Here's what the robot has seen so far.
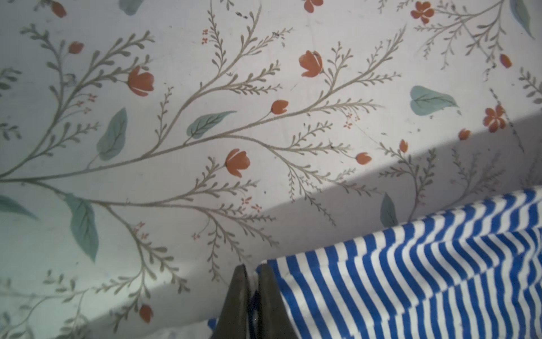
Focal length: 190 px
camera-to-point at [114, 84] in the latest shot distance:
11.7 centimeters
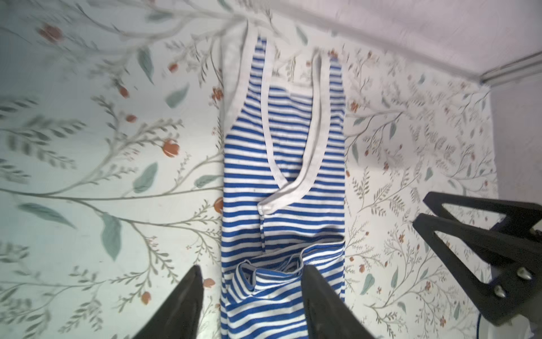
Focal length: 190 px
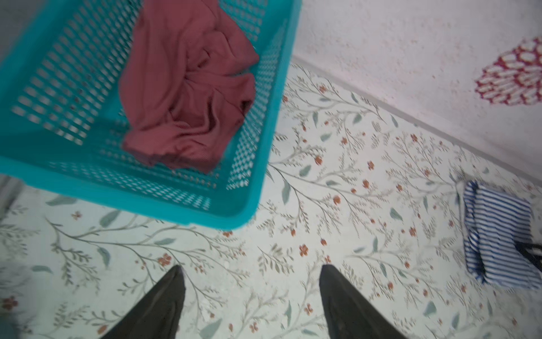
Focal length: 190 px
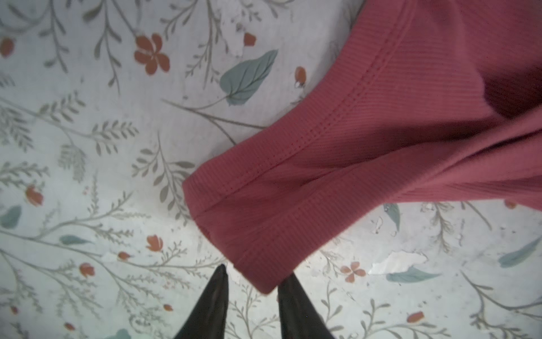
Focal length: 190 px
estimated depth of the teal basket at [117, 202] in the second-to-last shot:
17.2 centimeters
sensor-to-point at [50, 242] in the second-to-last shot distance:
23.4 centimeters
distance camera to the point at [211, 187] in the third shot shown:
28.9 centimeters
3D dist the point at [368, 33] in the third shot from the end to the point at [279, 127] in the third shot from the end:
21.9 centimeters
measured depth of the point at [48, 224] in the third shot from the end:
14.8 centimeters
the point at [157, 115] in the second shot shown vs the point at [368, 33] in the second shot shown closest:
the point at [157, 115] in the second shot shown
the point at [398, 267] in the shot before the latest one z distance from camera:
33.4 centimeters
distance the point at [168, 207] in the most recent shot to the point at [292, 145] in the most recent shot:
8.1 centimeters
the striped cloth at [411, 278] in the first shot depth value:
11.4 centimeters
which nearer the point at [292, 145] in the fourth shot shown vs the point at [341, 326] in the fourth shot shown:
the point at [292, 145] in the fourth shot shown
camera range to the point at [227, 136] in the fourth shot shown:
10.3 centimeters
